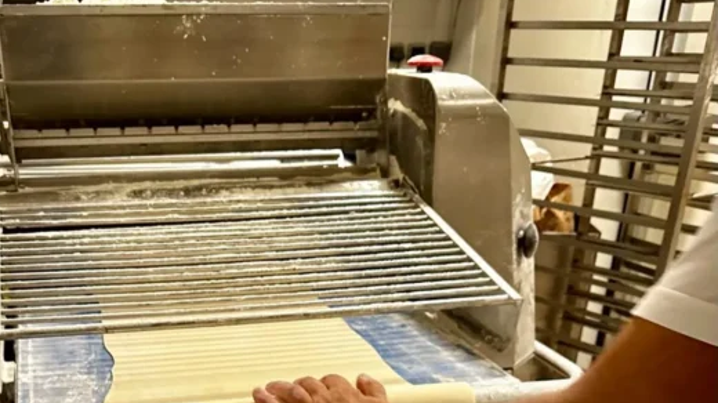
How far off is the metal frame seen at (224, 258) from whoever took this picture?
about 1.42 meters
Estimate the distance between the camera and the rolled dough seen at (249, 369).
about 1.32 meters
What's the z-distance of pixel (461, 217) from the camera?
about 1.57 meters
